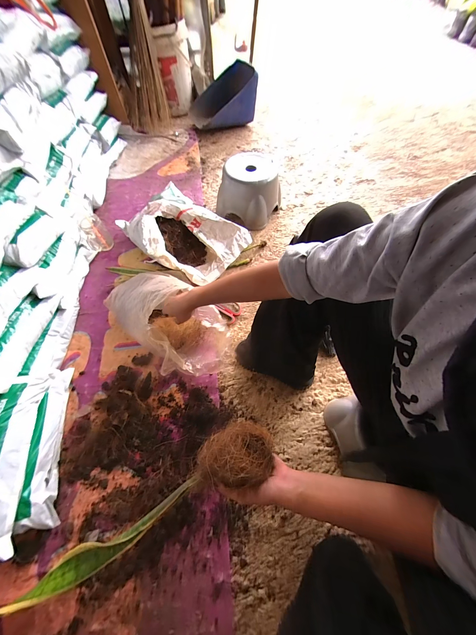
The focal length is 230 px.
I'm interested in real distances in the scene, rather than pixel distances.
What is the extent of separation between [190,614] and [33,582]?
32.2 centimetres

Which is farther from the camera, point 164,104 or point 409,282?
point 164,104

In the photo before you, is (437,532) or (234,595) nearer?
(437,532)

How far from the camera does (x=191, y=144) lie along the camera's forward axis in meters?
1.295

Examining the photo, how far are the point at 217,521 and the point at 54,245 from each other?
898 millimetres

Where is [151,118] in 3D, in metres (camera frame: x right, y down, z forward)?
(-0.511, -1.174, 1.366)

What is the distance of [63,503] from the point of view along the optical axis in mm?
534

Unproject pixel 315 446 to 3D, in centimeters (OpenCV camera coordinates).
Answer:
(19.8, 33.2, 59.6)

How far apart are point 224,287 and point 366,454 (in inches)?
16.15

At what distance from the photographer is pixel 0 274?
0.564m

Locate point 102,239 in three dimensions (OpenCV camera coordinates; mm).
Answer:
(-523, -299, 892)

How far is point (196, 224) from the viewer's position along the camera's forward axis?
0.843m

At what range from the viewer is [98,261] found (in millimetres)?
907

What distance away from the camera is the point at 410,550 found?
0.271 m

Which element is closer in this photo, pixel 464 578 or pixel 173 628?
pixel 464 578

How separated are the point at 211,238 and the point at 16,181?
0.573 m

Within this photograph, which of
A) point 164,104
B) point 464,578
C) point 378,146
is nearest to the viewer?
point 464,578

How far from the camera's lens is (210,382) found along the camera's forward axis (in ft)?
2.220

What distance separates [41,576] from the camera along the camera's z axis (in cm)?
47.1

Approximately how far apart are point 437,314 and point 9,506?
2.567 ft

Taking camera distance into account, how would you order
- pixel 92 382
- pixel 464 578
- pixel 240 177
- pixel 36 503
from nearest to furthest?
pixel 464 578 < pixel 36 503 < pixel 92 382 < pixel 240 177

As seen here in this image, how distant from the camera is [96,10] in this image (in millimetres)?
1174

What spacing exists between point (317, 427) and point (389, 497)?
318 mm
